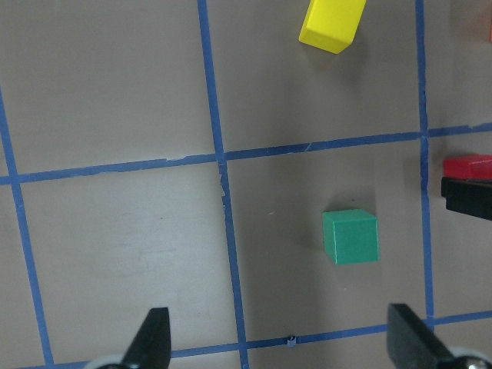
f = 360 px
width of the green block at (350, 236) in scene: 0.063 metres
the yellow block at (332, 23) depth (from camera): 0.354 metres
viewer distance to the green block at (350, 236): 0.381 metres
